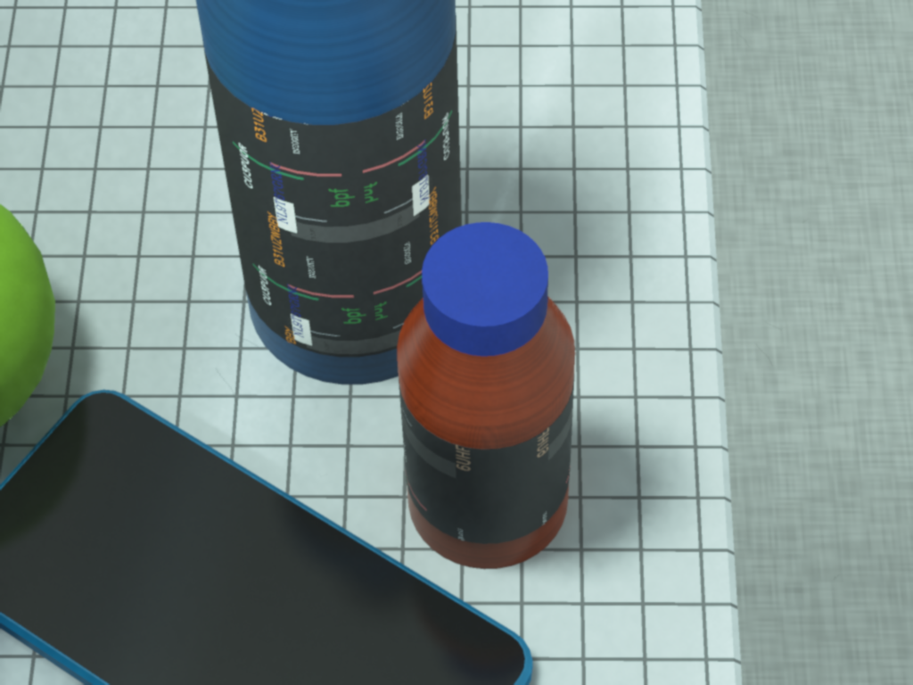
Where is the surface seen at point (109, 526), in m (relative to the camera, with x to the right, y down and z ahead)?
(-0.095, 0.050, 0.611)

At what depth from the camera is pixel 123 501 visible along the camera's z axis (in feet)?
2.017

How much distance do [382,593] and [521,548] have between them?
3.9 centimetres

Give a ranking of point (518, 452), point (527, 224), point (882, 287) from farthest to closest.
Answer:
point (882, 287)
point (527, 224)
point (518, 452)

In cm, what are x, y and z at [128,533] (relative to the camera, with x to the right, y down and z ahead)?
(-8.9, 5.2, 60.9)

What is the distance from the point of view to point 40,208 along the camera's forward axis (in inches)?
26.77

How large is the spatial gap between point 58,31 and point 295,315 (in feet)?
0.520

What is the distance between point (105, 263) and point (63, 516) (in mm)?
90

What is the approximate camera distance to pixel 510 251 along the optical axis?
0.534 meters

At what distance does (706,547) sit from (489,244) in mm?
127

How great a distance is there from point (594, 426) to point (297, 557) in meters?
0.094

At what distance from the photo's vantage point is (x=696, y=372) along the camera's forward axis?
25.35 inches

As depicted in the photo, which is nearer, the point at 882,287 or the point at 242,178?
the point at 242,178

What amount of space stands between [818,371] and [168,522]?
118.4 centimetres

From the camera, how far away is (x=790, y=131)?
1.866 m

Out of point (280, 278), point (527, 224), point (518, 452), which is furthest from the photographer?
point (527, 224)

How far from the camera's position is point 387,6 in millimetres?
523

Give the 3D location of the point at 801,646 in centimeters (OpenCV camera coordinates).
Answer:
(24.8, 21.9, 161.3)

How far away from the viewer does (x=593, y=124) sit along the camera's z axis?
69.4cm

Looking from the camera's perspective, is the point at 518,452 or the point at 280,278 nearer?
the point at 518,452

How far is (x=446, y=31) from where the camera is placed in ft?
1.788

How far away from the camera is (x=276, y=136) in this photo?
551 mm
